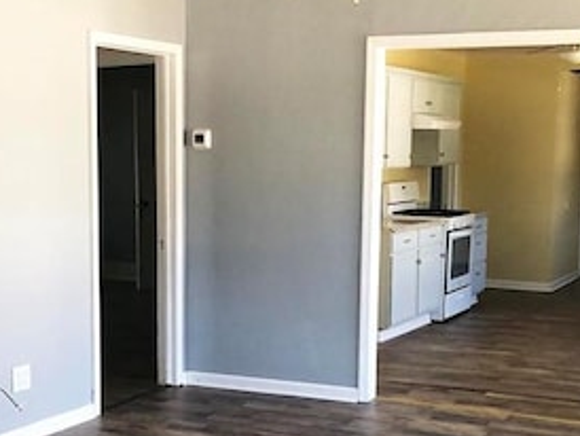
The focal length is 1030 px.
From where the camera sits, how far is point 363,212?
6019 mm

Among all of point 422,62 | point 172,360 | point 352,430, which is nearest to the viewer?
point 352,430

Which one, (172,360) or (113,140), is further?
(113,140)

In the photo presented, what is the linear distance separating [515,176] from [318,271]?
17.3 feet

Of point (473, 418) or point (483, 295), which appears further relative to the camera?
point (483, 295)

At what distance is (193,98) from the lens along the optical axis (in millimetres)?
6392

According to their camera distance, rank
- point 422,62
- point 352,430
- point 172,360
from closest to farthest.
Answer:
point 352,430 < point 172,360 < point 422,62

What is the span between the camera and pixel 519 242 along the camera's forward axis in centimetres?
1093

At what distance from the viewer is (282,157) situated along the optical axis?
20.4 ft

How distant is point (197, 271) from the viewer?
6443 mm

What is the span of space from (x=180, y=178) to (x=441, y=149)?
3967 millimetres

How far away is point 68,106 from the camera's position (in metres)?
5.43

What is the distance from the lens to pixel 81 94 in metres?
5.51

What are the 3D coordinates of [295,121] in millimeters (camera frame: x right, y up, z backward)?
(32, 566, -6164)

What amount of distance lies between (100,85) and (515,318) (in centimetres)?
494

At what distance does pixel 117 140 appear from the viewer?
11.0m

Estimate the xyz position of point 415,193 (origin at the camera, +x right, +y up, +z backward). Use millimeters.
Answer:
(1180, 224, -9712)

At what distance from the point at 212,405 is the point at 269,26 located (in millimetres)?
2250

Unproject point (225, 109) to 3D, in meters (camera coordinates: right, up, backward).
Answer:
(-0.39, 0.66, -6.33)

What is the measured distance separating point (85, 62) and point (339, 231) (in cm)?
173

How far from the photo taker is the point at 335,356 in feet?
20.1

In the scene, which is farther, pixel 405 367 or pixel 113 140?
pixel 113 140

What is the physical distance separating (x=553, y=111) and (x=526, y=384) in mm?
4813
